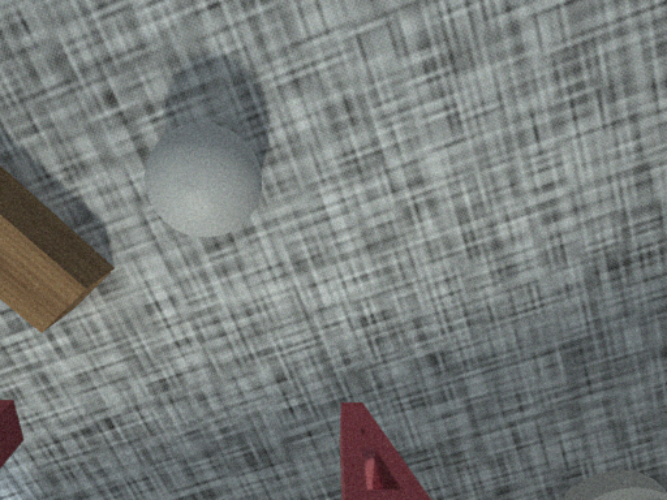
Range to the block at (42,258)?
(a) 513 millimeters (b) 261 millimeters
b

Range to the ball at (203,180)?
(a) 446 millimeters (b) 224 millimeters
b

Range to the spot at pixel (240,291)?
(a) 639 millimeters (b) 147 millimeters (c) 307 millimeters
c

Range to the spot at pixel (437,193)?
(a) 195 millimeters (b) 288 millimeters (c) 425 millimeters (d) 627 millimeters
b

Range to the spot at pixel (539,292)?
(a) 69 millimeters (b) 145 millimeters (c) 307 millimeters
c

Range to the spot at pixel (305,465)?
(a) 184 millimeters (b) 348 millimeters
b

